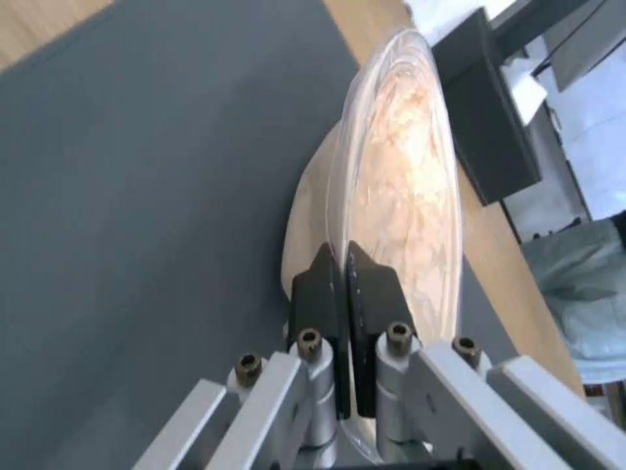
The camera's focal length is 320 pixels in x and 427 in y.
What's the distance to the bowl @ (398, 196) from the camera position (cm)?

21.7

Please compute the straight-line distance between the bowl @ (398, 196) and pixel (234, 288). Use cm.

12.1

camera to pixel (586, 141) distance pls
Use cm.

221.0

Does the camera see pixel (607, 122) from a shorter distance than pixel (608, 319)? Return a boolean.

false

